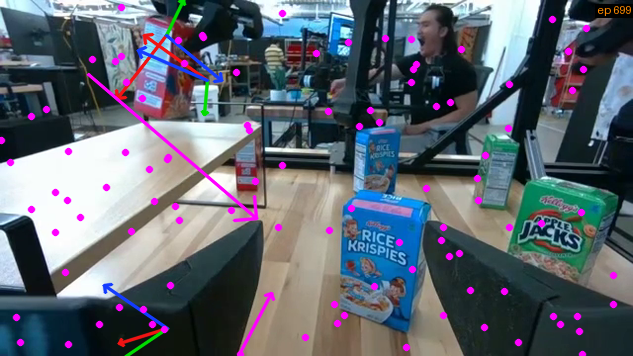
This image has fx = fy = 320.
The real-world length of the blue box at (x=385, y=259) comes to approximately 0.130 m.
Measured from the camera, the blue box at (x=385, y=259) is 0.292 m away.
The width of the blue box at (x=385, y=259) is 0.072 m.
